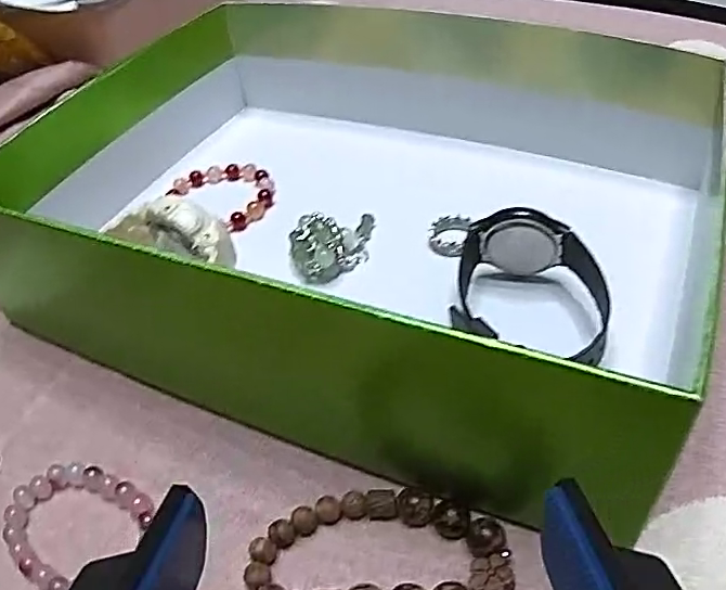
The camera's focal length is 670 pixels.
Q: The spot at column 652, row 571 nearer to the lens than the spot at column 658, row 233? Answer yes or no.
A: Yes
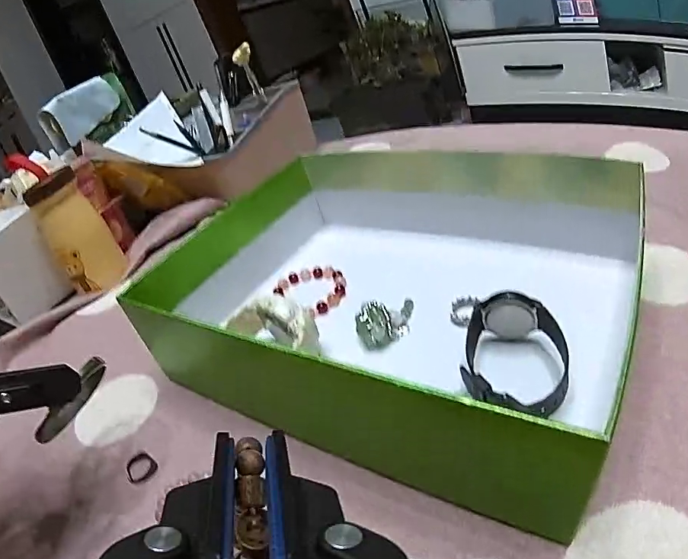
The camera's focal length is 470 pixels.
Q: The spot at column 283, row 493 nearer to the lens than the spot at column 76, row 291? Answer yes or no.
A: Yes
